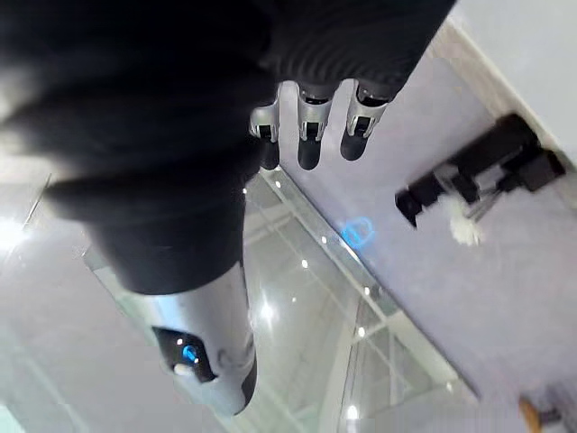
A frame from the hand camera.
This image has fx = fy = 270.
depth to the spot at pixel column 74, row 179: 5.5 centimeters
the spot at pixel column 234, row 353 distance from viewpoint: 8.7 centimeters
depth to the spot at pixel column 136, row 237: 6.2 centimeters
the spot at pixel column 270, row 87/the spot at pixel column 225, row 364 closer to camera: the spot at pixel column 270, row 87
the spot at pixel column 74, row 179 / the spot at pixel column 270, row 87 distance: 4.6 centimeters
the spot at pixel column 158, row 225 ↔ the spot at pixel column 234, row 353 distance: 5.0 centimeters
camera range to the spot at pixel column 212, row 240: 6.9 centimeters
